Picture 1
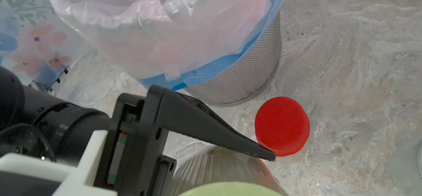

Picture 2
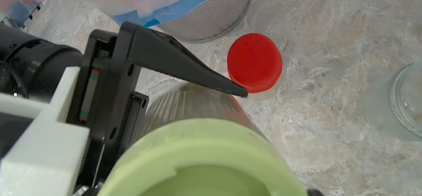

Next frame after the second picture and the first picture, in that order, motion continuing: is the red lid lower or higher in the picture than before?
lower
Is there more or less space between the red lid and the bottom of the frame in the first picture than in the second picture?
less
